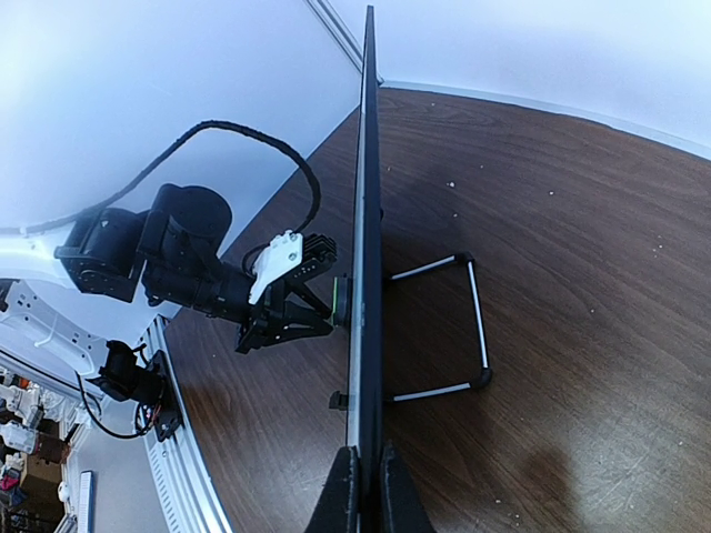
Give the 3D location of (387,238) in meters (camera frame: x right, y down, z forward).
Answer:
(0.035, -0.035, 0.505)

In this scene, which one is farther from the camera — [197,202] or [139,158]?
[139,158]

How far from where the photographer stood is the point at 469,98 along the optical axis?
57.6 cm

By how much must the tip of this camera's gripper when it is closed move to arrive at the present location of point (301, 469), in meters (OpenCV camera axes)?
(-0.069, 0.179, 0.291)

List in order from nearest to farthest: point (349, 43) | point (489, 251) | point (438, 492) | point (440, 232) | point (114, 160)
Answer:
point (438, 492) → point (489, 251) → point (440, 232) → point (114, 160) → point (349, 43)

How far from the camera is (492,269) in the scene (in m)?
0.393

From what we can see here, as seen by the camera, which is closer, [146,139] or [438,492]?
[438,492]

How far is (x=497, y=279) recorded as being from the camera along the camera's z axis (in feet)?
1.261

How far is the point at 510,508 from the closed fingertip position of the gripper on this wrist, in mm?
257

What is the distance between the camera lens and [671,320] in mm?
256

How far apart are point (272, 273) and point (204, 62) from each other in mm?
520

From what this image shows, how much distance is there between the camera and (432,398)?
35.3cm

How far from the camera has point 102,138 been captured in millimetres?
555

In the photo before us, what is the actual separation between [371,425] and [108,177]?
727mm

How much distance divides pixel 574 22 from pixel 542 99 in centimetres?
15.5

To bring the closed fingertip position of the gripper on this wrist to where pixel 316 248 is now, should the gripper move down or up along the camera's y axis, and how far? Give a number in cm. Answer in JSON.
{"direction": "up", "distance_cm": 6.9}

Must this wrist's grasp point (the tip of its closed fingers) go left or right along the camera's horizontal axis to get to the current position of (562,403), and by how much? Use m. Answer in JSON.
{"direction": "right", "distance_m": 0.175}

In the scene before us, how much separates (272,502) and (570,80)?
65.4 centimetres

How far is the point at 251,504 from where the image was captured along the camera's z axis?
0.387 m

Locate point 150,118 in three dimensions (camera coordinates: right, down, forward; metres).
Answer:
(-0.395, -0.274, 0.595)

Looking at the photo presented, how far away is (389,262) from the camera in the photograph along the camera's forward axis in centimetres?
48.1

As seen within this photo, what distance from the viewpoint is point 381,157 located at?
0.611m

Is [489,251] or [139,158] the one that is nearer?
[489,251]

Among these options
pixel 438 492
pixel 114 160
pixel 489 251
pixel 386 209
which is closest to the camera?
pixel 438 492

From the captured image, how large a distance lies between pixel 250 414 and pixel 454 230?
1.183 feet

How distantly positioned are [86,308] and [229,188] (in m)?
0.416

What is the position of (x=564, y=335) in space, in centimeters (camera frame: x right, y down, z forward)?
(19.0, 6.7, 31.2)
